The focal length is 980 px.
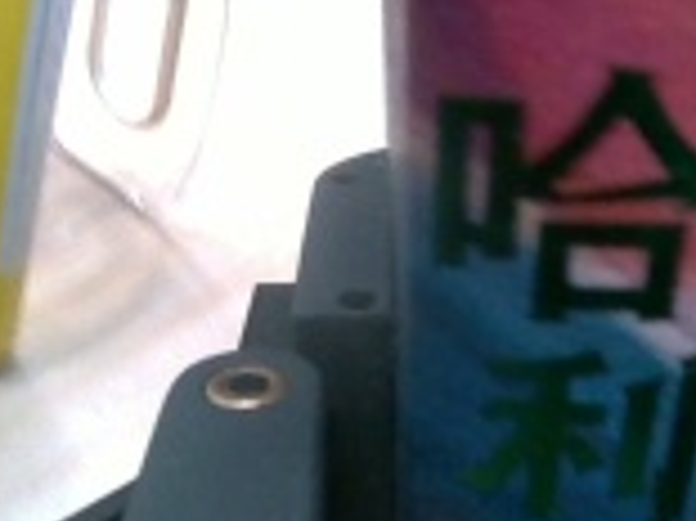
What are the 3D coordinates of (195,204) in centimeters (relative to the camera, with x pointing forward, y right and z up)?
(41.1, -6.4, 2.4)

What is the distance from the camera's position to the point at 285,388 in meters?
0.07

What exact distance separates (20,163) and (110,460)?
0.10m

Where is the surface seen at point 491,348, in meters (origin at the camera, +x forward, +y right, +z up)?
(0.063, 0.009, -0.006)

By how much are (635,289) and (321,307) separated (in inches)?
1.17

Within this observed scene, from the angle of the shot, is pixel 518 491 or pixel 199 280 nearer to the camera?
pixel 518 491

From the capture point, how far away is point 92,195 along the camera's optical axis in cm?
39.5

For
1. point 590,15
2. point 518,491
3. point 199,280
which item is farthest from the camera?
point 199,280

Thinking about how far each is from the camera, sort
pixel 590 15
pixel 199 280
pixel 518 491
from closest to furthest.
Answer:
pixel 590 15 < pixel 518 491 < pixel 199 280

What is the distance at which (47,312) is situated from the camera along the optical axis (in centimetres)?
34.5

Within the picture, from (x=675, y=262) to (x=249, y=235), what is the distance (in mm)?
356

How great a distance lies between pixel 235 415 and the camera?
0.07 m

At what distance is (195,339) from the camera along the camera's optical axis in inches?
14.09

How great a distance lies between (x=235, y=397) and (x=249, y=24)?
0.49 m

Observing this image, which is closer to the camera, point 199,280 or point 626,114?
point 626,114

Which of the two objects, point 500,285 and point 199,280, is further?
point 199,280

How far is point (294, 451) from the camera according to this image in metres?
0.07

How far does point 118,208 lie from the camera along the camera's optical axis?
0.39 metres

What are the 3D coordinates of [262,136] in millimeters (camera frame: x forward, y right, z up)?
(464, -41, 60)

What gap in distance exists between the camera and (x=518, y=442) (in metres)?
0.07

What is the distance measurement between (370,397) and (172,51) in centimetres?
28.3

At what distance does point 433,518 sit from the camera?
0.07 meters

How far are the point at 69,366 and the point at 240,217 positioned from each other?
109 millimetres
